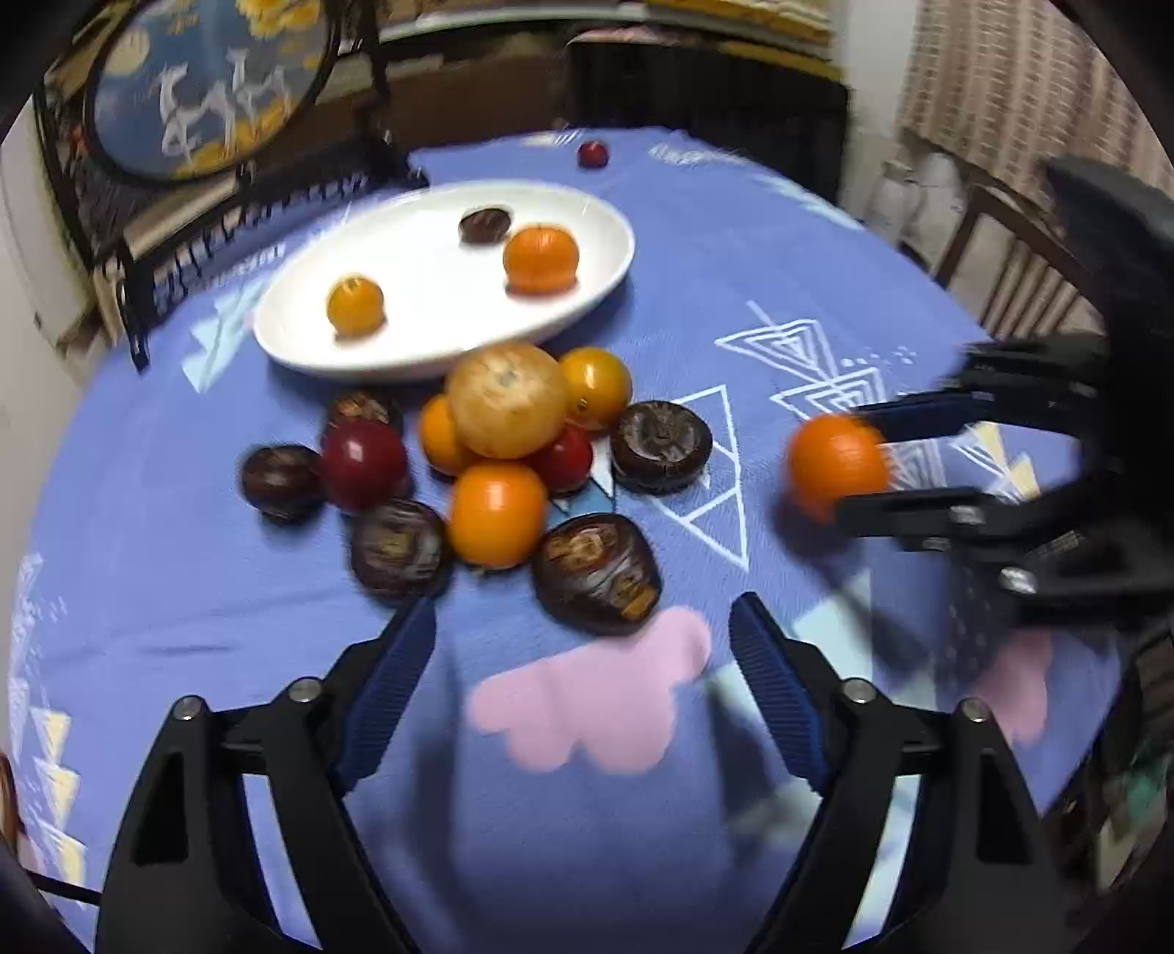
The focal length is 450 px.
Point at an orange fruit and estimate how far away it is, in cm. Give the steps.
Position in the image: (499, 501)
Endpoints: (493, 569), (502, 463)
Size in the image = √((502 - 493)² + (569 - 463)²) = 106 px
Actual size ≈ 3.7 cm
Depth = focal length × actual size / size in the image = 450 × 3.7 / 106 = 15.7 cm
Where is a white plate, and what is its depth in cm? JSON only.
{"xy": [446, 303], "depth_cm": 25.9}
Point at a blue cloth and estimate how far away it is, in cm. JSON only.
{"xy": [760, 310], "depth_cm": 26.3}
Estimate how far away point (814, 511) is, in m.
0.144
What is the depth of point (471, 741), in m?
0.128
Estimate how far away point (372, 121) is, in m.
0.372
